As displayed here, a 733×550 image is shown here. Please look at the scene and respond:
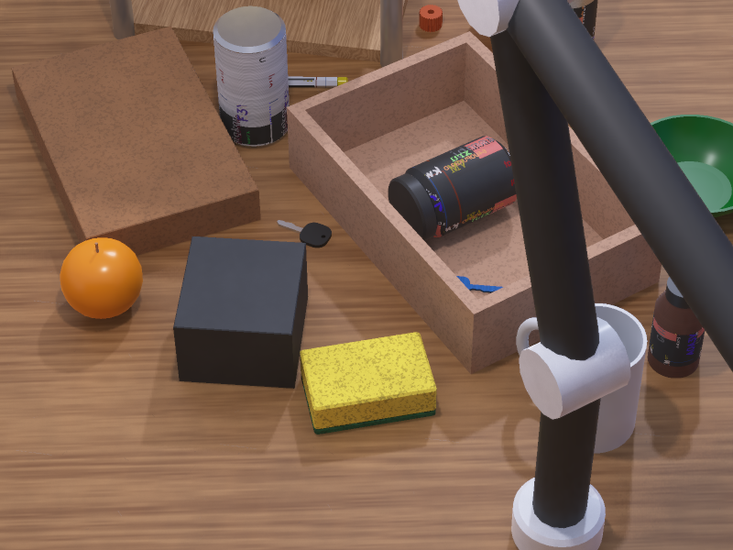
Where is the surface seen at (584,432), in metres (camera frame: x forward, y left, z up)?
(1.423, -0.157, -0.114)

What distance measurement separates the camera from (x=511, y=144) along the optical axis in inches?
51.34

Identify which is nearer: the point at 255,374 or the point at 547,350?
the point at 547,350

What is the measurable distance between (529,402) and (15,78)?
0.601 metres

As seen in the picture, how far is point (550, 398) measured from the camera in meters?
1.384

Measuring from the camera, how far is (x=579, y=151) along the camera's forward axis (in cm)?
173.5

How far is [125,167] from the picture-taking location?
177.7 cm

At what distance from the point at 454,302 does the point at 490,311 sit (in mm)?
32

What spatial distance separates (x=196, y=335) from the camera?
1.608 meters

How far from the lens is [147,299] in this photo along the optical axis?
67.64 inches

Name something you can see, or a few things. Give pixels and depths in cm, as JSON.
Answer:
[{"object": "key", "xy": [310, 233], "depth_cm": 176.8}, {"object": "jar", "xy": [454, 188], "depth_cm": 172.2}]

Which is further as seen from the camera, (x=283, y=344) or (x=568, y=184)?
(x=283, y=344)

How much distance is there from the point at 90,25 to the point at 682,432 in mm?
752

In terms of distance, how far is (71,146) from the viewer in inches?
70.74

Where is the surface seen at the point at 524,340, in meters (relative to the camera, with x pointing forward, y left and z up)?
(1.607, -0.129, -0.054)

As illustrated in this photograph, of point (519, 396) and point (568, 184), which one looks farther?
point (519, 396)

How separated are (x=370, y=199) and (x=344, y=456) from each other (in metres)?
0.235

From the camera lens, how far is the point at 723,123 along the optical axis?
1820mm
